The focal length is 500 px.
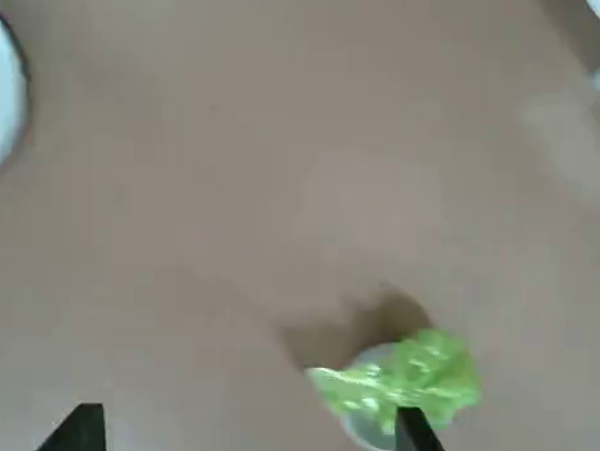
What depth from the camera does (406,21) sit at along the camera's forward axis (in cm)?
45.9

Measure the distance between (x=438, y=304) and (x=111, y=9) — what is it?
0.42 meters

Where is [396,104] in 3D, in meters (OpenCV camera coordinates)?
(0.090, -0.113, 0.475)

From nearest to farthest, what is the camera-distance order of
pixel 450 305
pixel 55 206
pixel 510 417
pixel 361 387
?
pixel 55 206 < pixel 361 387 < pixel 450 305 < pixel 510 417

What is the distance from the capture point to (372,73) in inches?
18.35

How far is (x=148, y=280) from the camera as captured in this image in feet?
1.59

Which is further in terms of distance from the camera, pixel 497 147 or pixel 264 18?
pixel 497 147

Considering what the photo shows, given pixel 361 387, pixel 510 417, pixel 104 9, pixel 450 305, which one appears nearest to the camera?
pixel 104 9

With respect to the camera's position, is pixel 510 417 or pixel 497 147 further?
pixel 510 417

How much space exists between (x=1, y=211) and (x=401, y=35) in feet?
1.33

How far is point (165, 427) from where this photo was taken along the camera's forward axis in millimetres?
525

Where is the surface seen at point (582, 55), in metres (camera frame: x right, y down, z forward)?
(0.267, -0.160, 0.485)

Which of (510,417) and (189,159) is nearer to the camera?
(189,159)

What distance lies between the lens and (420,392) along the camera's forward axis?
479 millimetres

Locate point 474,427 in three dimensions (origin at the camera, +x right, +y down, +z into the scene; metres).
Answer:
(0.203, 0.236, 0.573)

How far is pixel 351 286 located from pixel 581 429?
34.7cm

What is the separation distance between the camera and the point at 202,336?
506 millimetres

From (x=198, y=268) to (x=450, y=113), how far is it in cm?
28.6

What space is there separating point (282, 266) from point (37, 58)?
0.29 metres

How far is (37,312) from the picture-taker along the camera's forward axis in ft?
1.57

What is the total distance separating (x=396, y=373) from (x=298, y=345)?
0.349ft

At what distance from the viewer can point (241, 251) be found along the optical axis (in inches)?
19.31

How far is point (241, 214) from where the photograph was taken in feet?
1.58
